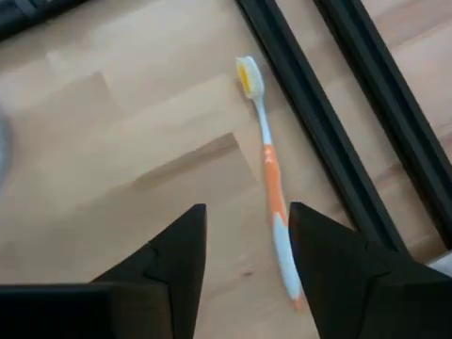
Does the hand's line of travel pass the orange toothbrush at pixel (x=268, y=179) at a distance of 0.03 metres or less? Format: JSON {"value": false}
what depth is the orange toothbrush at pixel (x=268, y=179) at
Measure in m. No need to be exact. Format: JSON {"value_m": 0.23}
